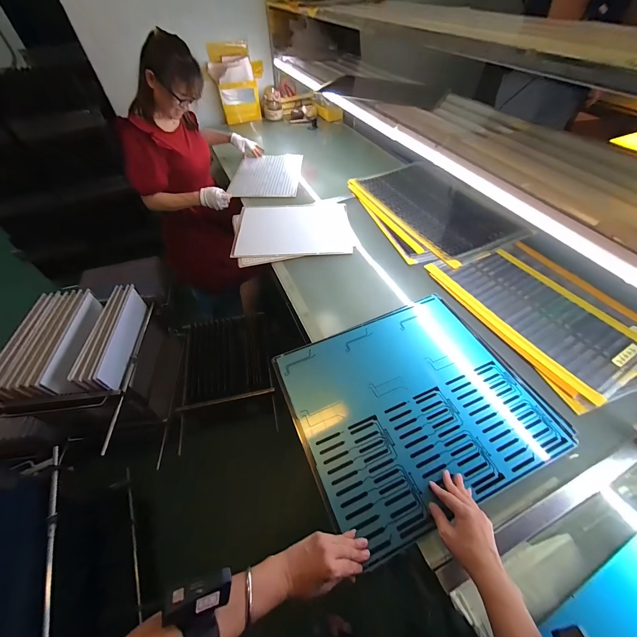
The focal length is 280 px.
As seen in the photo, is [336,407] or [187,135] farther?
[187,135]

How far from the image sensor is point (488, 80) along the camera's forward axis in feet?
6.423

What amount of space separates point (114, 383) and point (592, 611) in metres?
1.389

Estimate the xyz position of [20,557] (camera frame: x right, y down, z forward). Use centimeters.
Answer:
(-69.7, 56.1, 66.6)

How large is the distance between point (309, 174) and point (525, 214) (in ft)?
5.457

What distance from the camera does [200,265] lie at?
1.773 meters

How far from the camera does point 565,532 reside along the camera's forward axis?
0.488m

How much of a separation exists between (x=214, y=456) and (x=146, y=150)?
1303mm

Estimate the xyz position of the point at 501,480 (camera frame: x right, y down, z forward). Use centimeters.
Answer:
(34.2, 30.3, 53.3)

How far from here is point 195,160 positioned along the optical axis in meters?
1.247

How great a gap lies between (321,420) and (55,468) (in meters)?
0.771

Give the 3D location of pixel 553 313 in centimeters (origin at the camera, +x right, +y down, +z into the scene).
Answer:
(64.2, -1.4, 77.8)

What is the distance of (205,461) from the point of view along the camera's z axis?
1.283 metres

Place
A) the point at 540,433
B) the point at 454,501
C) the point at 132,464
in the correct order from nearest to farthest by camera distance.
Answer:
1. the point at 454,501
2. the point at 540,433
3. the point at 132,464

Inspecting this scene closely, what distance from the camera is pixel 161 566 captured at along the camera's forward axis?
1021 millimetres

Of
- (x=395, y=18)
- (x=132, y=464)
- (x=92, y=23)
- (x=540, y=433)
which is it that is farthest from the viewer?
(x=92, y=23)

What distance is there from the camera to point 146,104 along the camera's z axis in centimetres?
107.5

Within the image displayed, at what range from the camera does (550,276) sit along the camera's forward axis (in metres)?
0.900

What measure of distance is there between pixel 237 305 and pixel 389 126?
1294mm

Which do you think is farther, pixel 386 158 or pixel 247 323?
pixel 386 158

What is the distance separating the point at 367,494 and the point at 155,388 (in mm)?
1099

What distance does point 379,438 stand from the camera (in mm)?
583

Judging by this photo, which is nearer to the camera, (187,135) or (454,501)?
(454,501)
